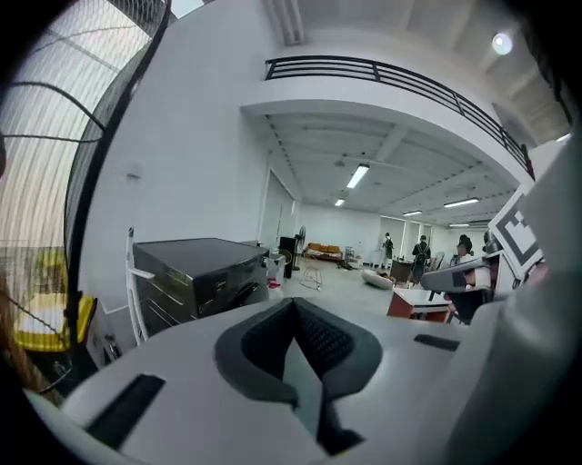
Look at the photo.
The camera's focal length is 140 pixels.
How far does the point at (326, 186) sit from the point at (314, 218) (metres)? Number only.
2.12
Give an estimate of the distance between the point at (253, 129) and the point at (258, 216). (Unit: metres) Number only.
1.39
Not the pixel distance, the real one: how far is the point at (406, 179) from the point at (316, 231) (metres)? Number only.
4.21
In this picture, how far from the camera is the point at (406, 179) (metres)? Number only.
2.59
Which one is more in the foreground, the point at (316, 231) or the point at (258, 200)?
point at (258, 200)
